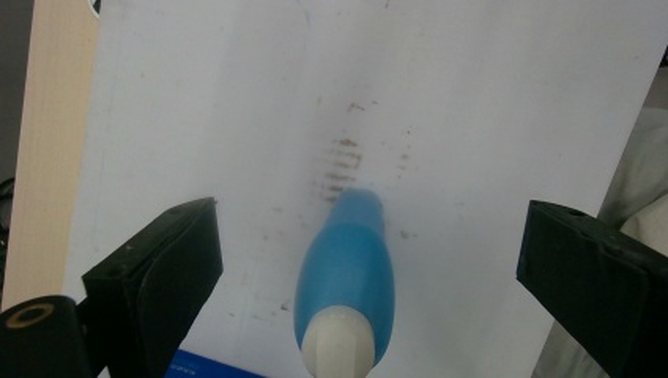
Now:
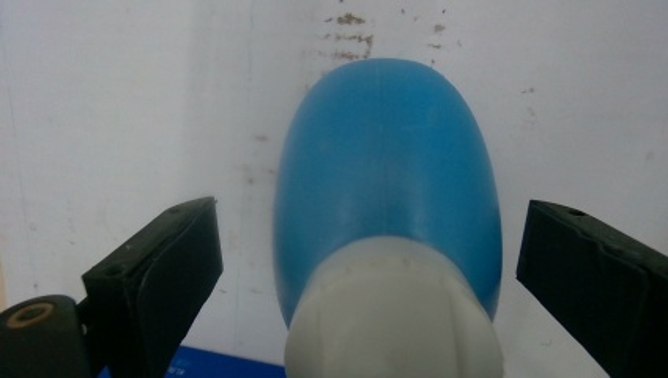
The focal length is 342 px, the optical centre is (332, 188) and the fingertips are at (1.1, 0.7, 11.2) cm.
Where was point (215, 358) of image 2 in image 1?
[218, 366]
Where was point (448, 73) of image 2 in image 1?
[407, 186]
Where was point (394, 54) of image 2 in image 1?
[375, 168]
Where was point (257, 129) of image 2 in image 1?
[275, 204]
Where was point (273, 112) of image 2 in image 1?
[288, 194]
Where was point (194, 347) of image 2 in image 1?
[201, 355]
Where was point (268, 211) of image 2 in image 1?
[274, 261]
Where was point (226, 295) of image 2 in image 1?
[233, 318]
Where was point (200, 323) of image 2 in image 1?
[210, 337]
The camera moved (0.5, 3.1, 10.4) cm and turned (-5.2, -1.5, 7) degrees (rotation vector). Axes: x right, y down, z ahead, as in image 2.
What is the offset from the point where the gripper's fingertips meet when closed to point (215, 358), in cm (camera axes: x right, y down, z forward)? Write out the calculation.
Match in image 1: (218, 366)
Lens distortion: small
Without the rotation = (218, 366) rotated by (5.2, 1.5, -7) degrees = (252, 338)
Disparity in x = 252 - 215 = 37 px
Pixels from centre = 252 - 332 = -80 px
Depth = (focal length * move right - pixels from centre * move ahead) / disparity = (342 * 0.5 - (-80) * 10.4) / 37 = (171 - (-832)) / 37 = 1003 / 37 = 27.1 cm
Right of the camera: about -9.4 cm
Down from the camera: about 13.6 cm
Offset = (right, down, depth) - fingertips = (-9.4, 13.6, 27.1) - (1.1, 0.7, 11.2) = (-10.5, 12.9, 15.9) cm
Between the fingers? no
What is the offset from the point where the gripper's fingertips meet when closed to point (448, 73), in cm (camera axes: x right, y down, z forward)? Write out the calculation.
Match in image 1: (407, 186)
Lens distortion: small
Without the rotation = (407, 186) rotated by (5.2, 1.5, -7) degrees = (414, 145)
Disparity in y = 145 - 73 = 72 px
Pixels from centre = 145 - 188 = -43 px
Depth = (focal length * move down - pixels from centre * move ahead) / disparity = (342 * 3.1 - (-43) * 10.4) / 72 = (1060.2 - (-447.2)) / 72 = 1507.4 / 72 = 20.9 cm
Right of the camera = (x - centre x) * depth / focal length = (448 - 332) * 20.9 / 342 = 7.1 cm
Down from the camera = (y - centre y) * depth / focal length = (73 - 188) * 20.9 / 342 = -7.0 cm
Offset = (right, down, depth) - fingertips = (7.1, -7.0, 20.9) - (1.1, 0.7, 11.2) = (6.0, -7.7, 9.7) cm
Between the fingers? no
